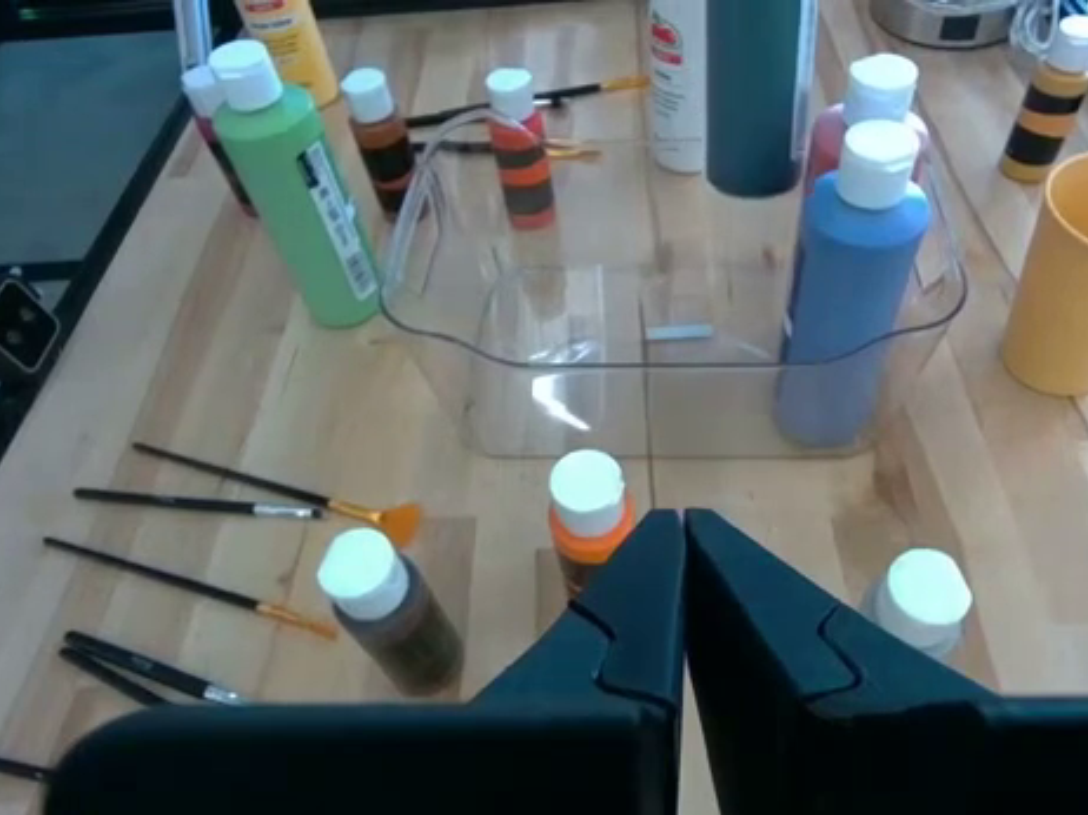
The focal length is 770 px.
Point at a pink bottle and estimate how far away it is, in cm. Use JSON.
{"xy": [879, 74], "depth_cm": 30.5}
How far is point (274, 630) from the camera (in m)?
0.356
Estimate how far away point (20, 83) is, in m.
2.380
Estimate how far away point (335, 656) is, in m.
0.347
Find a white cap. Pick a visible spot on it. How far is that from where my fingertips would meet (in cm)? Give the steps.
Where the fingertips would meet: at (698, 547), depth ≈ 10.9 cm
White cap: at (361, 573), depth ≈ 26.2 cm
Forward = object depth - fingertip depth = 26.2 - 10.9 = 15.3 cm
Right of the fingertips ≈ -10.1 cm
Down from the fingertips ≈ 3.5 cm
Distance = √(forward² + right² + down²) = √(15.3² + (-10.1)² + 3.5²) = 18.7 cm
